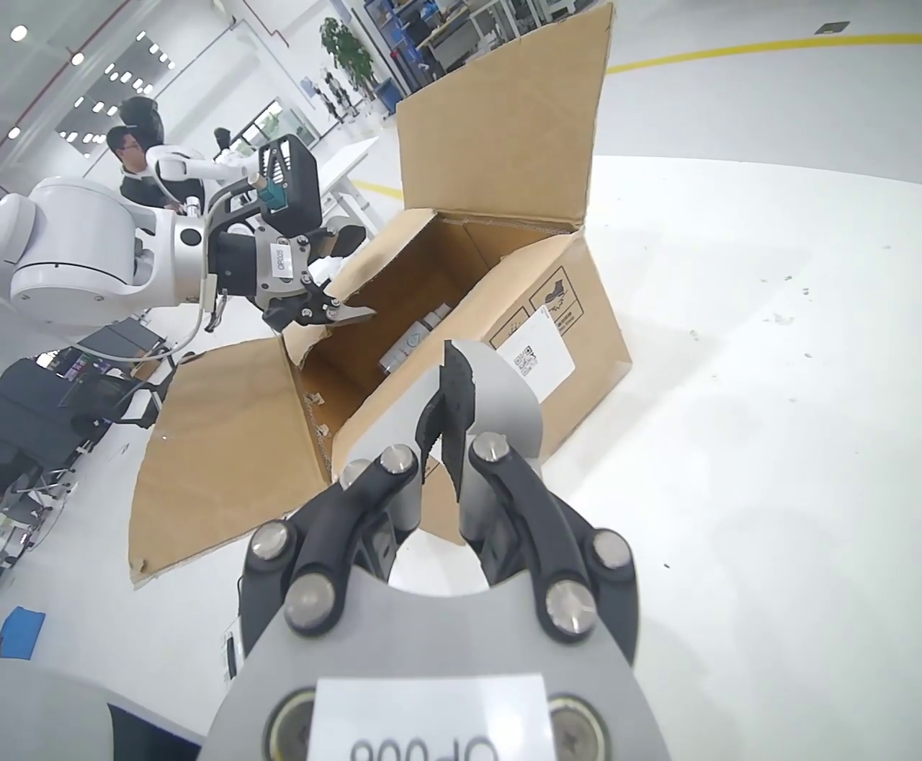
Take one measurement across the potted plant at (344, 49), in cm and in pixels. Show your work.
True size ≈ 109.8 cm
Opposite edges: (323, 23), (375, 87)
Apparent size = sqrt((375 - 323)^2 + (87 - 23)^2) = 82 px
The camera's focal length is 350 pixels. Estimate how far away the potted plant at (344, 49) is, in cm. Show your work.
Distance from the camera = focal length * true size / apparent size = 350 * 109.8 / 82 = 468.7 cm
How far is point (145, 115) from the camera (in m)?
1.59
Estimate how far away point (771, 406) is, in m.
0.24
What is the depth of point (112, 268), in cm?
25.0
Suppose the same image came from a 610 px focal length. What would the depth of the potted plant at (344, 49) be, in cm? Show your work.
Distance from the camera = focal length * true size / apparent size = 610 * 109.8 / 82 = 816.8 cm
